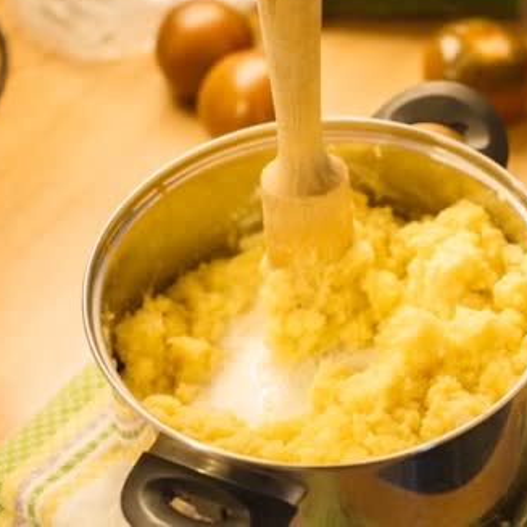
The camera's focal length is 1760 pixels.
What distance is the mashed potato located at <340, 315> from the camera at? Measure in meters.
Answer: about 0.742 meters
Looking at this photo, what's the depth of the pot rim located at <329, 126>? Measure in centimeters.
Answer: about 76.1 centimeters
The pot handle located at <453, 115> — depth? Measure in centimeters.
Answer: about 79.7 centimeters
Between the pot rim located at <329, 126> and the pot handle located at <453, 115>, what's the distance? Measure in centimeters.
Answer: about 6.6 centimeters
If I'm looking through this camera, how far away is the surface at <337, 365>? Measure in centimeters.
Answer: about 72.2 centimeters
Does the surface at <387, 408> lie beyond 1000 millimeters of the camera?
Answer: nope
